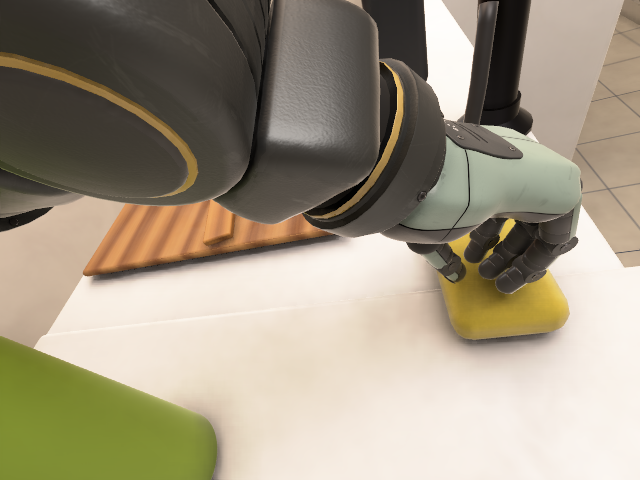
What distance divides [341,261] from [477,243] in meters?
0.154

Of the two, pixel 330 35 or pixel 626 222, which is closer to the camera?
pixel 330 35

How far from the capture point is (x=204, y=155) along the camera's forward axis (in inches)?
2.68

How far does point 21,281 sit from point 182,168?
78.53 inches

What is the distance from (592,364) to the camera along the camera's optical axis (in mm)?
223

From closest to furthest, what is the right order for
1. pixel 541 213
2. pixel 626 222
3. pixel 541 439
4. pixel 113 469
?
pixel 541 213 → pixel 113 469 → pixel 541 439 → pixel 626 222

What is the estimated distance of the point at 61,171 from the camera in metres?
0.071

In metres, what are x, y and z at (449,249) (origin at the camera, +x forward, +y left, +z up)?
(0.209, -0.085, -0.006)

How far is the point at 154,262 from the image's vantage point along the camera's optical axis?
431 millimetres

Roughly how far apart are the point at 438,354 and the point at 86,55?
276mm

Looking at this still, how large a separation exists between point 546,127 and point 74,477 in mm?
1457

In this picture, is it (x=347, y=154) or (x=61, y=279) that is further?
(x=61, y=279)

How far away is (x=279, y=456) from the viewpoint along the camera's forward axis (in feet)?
0.812

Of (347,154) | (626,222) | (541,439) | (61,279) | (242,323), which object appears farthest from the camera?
(61,279)

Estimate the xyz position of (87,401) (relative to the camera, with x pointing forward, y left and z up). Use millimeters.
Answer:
(171, 125, -87)

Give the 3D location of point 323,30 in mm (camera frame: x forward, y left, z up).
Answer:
(89, -1, 58)

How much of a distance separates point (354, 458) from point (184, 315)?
0.245 metres

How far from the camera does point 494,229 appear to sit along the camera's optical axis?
0.219 m

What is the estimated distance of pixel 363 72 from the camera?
8.8 centimetres

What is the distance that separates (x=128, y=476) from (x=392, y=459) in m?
0.168

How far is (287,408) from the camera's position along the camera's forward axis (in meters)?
0.268

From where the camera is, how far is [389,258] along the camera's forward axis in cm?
33.7

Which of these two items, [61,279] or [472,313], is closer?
[472,313]
